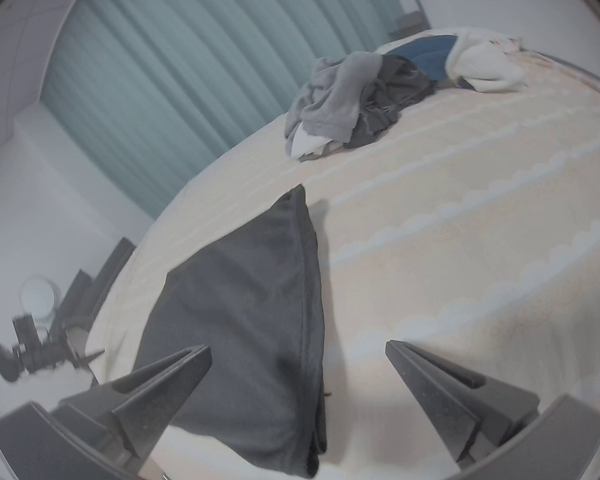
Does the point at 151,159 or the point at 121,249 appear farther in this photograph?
the point at 121,249

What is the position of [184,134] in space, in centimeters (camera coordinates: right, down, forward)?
(-103.0, -96.7, 146.2)

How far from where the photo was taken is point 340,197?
0.214m

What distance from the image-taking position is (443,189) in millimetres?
146

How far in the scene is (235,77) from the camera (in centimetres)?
114.6

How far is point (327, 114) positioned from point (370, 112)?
2.67 inches

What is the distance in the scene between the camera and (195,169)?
1721mm

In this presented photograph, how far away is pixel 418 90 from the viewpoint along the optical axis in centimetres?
27.1

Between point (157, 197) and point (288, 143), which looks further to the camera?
point (157, 197)

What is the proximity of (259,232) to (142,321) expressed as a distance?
336mm

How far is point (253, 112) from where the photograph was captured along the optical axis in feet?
4.395

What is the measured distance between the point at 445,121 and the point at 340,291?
27.4 cm

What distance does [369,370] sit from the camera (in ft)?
0.305

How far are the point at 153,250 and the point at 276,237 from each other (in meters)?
0.655

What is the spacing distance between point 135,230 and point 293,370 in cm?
285.7

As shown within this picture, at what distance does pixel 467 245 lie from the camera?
0.349 ft

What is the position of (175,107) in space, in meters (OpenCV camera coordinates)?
(-1.048, -1.150, 1.279)

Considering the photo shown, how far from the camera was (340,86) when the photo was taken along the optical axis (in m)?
0.235

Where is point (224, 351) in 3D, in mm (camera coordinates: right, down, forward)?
(-64, 94, 141)

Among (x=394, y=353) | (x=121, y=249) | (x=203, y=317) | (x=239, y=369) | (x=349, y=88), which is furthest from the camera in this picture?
(x=121, y=249)

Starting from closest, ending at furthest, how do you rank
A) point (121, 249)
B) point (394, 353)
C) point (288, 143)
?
point (394, 353) < point (288, 143) < point (121, 249)

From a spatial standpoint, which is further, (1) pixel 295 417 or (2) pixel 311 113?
(2) pixel 311 113

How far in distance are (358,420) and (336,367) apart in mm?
34
